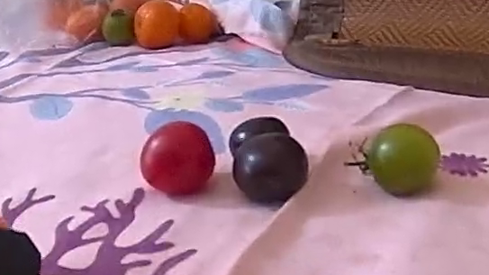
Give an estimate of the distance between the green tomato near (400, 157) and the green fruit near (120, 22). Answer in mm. roughly 326 mm
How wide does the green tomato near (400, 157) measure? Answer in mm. roughly 29 mm
